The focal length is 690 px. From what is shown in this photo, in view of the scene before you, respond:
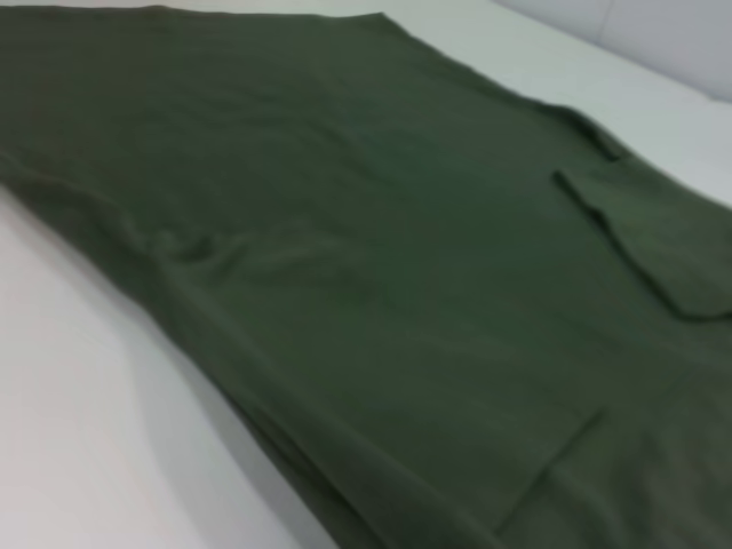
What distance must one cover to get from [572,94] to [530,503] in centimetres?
60.5

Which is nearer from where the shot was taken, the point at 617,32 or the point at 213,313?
the point at 213,313

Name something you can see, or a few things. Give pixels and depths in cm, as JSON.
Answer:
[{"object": "shirt", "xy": [379, 262], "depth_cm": 37.6}]

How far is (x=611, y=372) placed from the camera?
335mm

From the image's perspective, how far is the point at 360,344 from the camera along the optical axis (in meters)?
0.310

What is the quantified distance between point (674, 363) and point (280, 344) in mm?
200

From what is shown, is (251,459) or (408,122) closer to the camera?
(251,459)

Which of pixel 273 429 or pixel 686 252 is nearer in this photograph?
pixel 273 429

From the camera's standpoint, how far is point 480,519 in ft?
0.790

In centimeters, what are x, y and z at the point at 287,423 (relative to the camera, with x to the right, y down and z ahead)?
(-2.6, 5.4, 25.9)

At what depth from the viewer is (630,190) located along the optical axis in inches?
21.18

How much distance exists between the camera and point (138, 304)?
306mm

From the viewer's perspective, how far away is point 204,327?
0.296m

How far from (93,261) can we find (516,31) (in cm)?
81.0

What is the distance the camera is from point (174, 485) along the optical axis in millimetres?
231

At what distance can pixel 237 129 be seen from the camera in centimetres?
49.0

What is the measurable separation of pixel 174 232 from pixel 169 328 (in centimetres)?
7.9

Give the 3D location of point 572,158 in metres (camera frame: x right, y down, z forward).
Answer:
(0.176, -0.100, 0.577)
